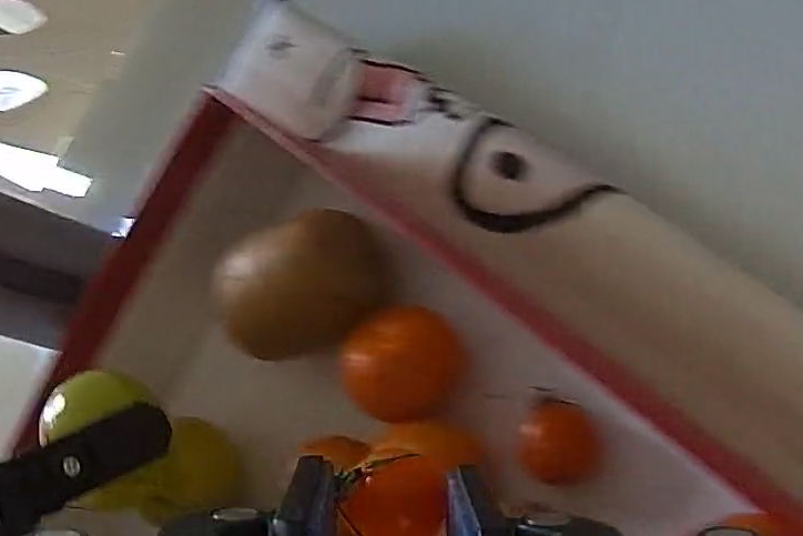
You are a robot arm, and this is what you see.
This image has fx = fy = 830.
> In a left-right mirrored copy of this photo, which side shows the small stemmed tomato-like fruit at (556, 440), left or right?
left
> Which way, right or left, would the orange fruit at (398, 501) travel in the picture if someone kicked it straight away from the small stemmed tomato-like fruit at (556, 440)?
left
